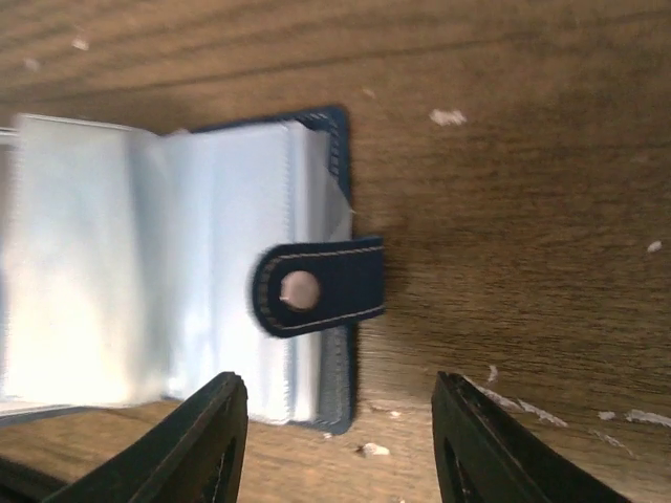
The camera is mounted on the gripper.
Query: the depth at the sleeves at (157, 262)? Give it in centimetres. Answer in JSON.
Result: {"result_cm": 13.8}
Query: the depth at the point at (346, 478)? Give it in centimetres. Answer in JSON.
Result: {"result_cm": 13.6}
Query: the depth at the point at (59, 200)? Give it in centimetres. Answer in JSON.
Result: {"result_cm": 12.9}
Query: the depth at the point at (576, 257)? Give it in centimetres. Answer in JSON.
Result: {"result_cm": 10.6}
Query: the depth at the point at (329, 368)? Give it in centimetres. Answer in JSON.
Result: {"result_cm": 12.6}
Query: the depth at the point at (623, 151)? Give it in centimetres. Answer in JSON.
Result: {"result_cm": 10.1}
